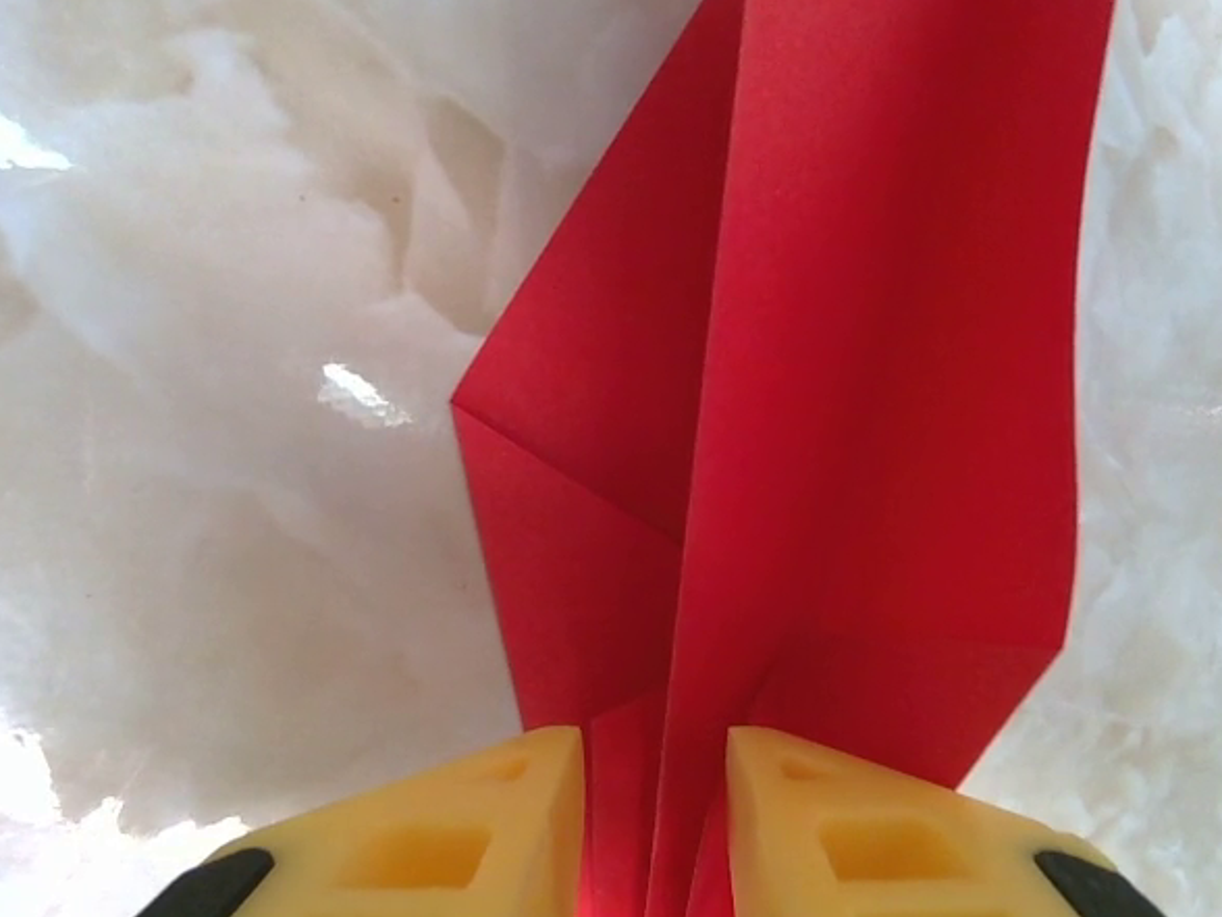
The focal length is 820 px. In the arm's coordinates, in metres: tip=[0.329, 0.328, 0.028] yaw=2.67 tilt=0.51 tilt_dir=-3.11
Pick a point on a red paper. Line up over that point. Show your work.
Red paper: at (848, 165)
Spot straight below the gripper: (608, 708)
Error right in the picture ≈ 0.034 m
Error up in the picture ≈ 0.068 m
Picture right, in the arm's axes = (cos(yaw), sin(yaw)) = (cos(2.67), sin(2.67)) = (-0.891, 0.454)
Picture up, in the arm's axes = (-sin(yaw), cos(yaw)) = (-0.454, -0.891)
Move = error right × picture right + error up × picture up = 0.034 × (-0.891, 0.454) + 0.068 × (-0.454, -0.891) = (-0.061, -0.045) m
New position = tip + move = (0.329, 0.328) + (-0.061, -0.045) = (0.268, 0.283) m
Distance to move = √((-0.061)² + (-0.045)²) = 0.076 m
Lined up already (within 0.02 m)? 0.076 ≥ 0.02, so no
